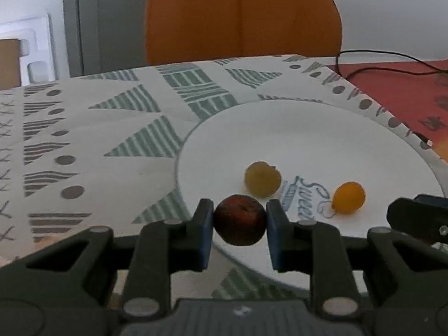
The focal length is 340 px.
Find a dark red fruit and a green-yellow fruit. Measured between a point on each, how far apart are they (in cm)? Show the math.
Dark red fruit: pixel (240, 220), depth ≈ 13.0 cm
Green-yellow fruit: pixel (263, 178), depth ≈ 25.1 cm
Offset across the image ≈ 1.7 cm
Depth offset = 25.1 - 13.0 = 12.1 cm
Total distance = √(offset across the image² + depth offset²) = √(1.7² + 12.1²) = 12.2 cm
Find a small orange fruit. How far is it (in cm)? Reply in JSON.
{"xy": [349, 196], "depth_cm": 24.4}
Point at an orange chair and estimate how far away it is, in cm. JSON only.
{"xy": [240, 5], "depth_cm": 73.2}
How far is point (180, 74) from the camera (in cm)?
42.8
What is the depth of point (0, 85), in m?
1.267
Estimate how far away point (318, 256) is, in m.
0.083
